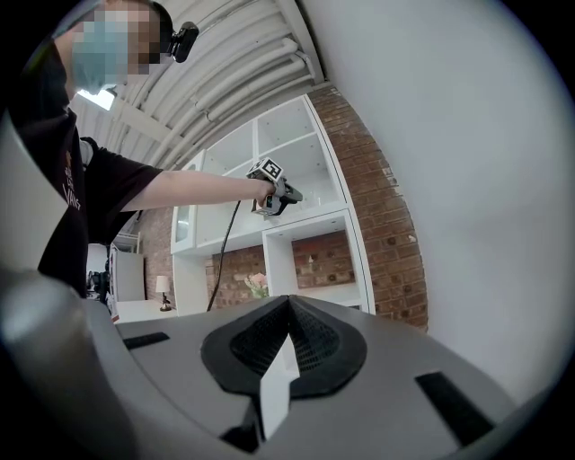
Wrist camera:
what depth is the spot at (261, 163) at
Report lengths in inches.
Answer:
14 in
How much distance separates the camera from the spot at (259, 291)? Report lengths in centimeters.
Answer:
56 cm
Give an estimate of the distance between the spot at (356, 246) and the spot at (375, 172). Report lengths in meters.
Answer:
0.54 m
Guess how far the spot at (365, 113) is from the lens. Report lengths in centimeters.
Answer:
61 cm
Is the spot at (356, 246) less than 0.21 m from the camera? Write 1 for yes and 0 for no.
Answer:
0
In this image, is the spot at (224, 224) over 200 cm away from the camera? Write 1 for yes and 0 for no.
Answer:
0
